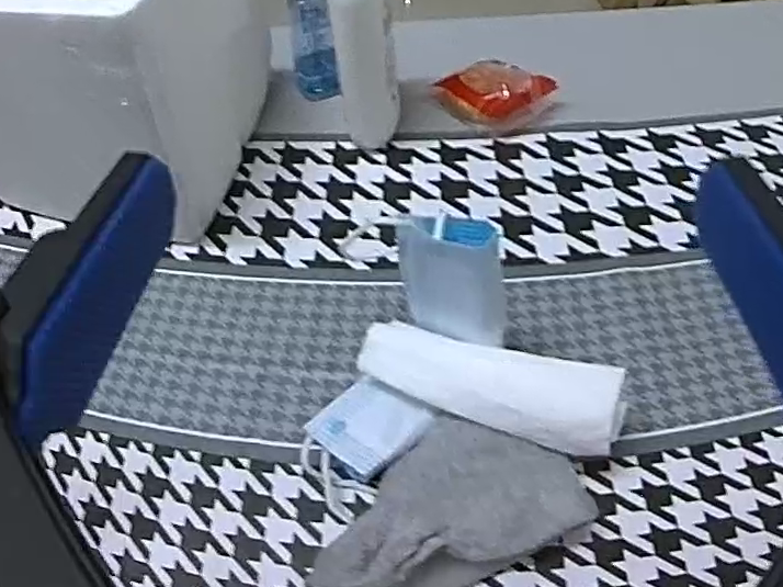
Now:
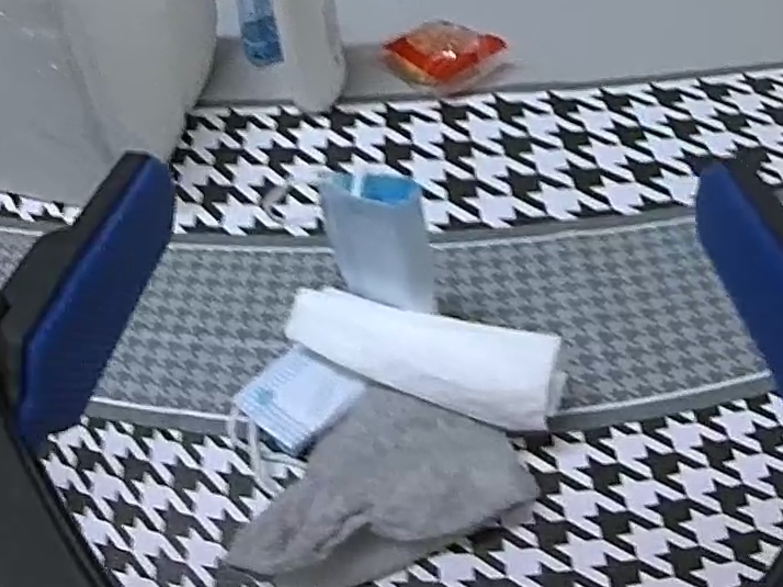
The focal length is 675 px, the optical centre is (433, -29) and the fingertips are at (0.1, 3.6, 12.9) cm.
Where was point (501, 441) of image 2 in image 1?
[566, 466]
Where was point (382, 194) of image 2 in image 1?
[460, 237]
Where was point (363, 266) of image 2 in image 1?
[439, 303]
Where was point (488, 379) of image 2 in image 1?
[556, 408]
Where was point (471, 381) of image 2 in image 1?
[540, 411]
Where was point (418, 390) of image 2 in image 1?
[487, 419]
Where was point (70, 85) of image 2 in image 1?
[139, 121]
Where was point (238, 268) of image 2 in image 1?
[301, 300]
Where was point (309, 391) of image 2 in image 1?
[380, 420]
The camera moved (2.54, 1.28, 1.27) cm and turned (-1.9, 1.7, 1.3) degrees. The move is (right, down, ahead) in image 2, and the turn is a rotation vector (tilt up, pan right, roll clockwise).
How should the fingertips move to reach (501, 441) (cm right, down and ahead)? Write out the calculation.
Same point in image 1: (566, 466)
Lens distortion: too large to triangulate
Estimated depth ≈ 20.7 cm
Right of the camera ≈ 2.6 cm
Down from the camera ≈ 17.6 cm
From the fingertips = (right, down, depth) - fingertips = (2.6, 17.6, 20.7) - (0.1, 3.6, 12.9) = (2.5, 14.0, 7.8) cm
Would the fingertips close on that exact spot? no
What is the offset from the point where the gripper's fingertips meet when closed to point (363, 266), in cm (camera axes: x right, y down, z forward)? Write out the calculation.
Same point in image 1: (439, 303)
Lens distortion: too large to triangulate
Estimated depth ≈ 26.0 cm
Right of the camera ≈ -2.9 cm
Down from the camera ≈ 12.2 cm
From the fingertips = (right, down, depth) - fingertips = (-2.9, 12.2, 26.0) - (0.1, 3.6, 12.9) = (-3.0, 8.6, 13.1) cm
Would the fingertips close on that exact spot? no
